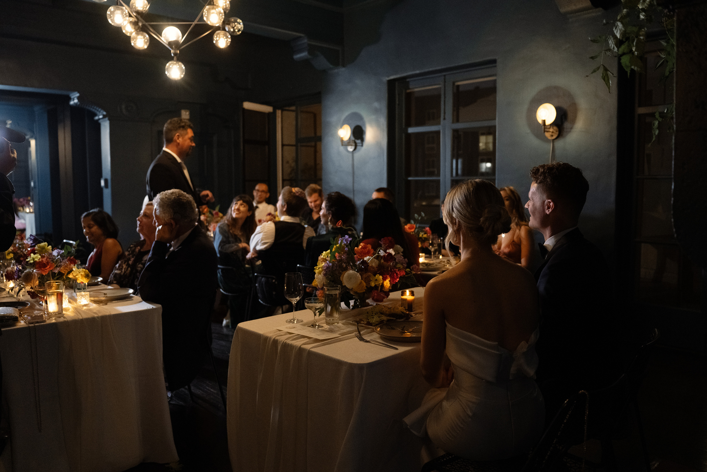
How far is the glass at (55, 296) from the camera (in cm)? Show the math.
Edges: (54, 280), (54, 316)
Real span ≈ 15.7 cm
Span in pixels = 316 − 280 = 36 px
Focal length ≈ 550 px
Depth = focal length × real span / span in pixels = 550 × 15.7 / 36 = 239.9 cm
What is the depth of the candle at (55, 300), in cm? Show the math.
Edges: (54, 280), (56, 315)
Real span ≈ 15.5 cm
Span in pixels = √((56 − 54)² + (315 − 280)²) = 35 px
Depth = focal length × real span / span in pixels = 550 × 15.5 / 35 = 243.6 cm
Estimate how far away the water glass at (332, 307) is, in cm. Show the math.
Edges: (332, 284), (332, 324)
Real span ≈ 16.5 cm
Span in pixels = 324 − 284 = 40 px
Depth = focal length × real span / span in pixels = 550 × 16.5 / 40 = 226.9 cm
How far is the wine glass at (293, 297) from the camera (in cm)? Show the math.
Edges: (293, 272), (293, 323)
Real span ≈ 21.8 cm
Span in pixels = 323 − 272 = 51 px
Depth = focal length × real span / span in pixels = 550 × 21.8 / 51 = 235.1 cm
